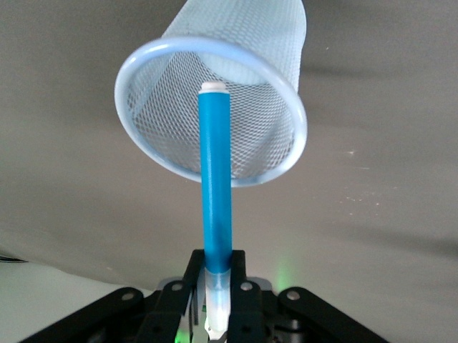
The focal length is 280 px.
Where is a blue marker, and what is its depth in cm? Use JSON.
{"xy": [213, 96], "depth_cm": 12.4}
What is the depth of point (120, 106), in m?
0.13
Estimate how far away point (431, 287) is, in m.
0.43
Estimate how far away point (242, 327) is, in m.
0.09
